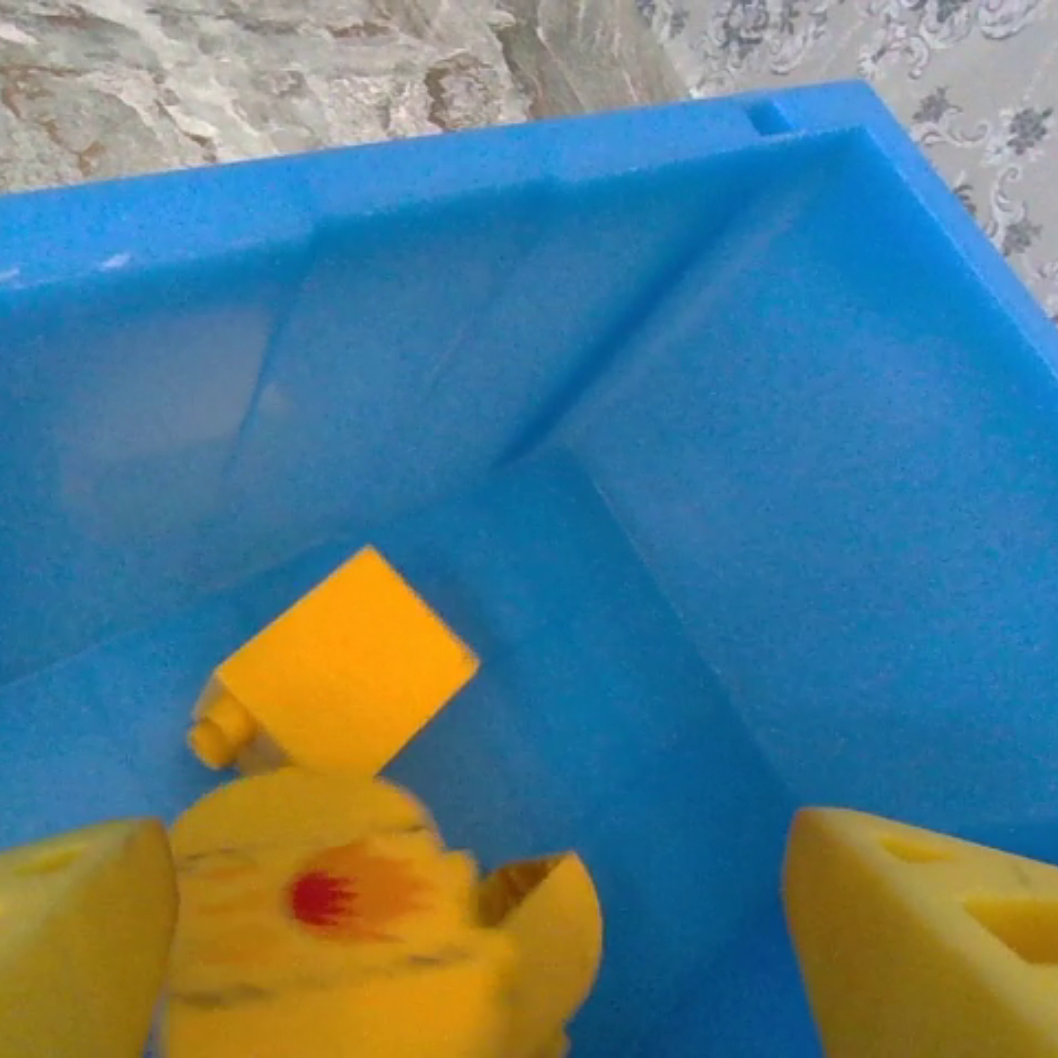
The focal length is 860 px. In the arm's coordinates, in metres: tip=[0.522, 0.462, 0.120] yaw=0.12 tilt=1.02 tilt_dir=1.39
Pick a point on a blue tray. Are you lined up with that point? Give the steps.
Blue tray: pixel (823, 441)
Spot straight below the gripper: (359, 897)
Gap right in the picture ≈ 0.088 m
Gap up in the picture ≈ 0.089 m
Picture right, in the arm's axes = (cos(yaw), sin(yaw)) = (cos(0.12), sin(0.12)) = (0.993, 0.120)
Picture up, in the arm's axes = (-sin(yaw), cos(yaw)) = (-0.120, 0.993)
Move = gap right × picture right + gap up × picture up = 0.088 × (0.993, 0.120) + 0.089 × (-0.120, 0.993) = (0.077, 0.099) m
Goal = tip + move = (0.522, 0.462) + (0.077, 0.099) = (0.599, 0.561) m
Length of the move = √(0.077² + 0.099²) = 0.125 m
Lined up (within 0.02 m)? 0.125 ≥ 0.02, so no
